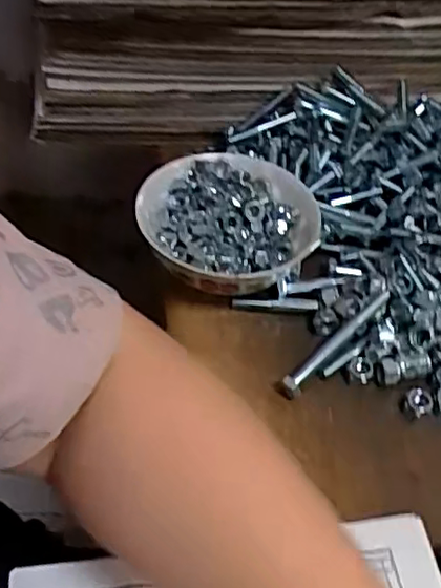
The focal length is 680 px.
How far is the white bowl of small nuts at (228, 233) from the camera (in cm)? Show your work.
Edge pixels: (134, 216), (321, 216)
Real size ~ 14.0 cm
Size in the image = 321 - 134 = 187 px
Depth = focal length * real size / size in the image = 680 * 14.0 / 187 = 50.9 cm
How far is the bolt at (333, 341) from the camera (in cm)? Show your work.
Edge pixels: (284, 394), (389, 289)
Real size ~ 10.4 cm
Size in the image = sqrt((389 - 284)**2 + (394 - 289)**2) = 148 px
Depth = focal length * real size / size in the image = 680 * 10.4 / 148 = 47.8 cm
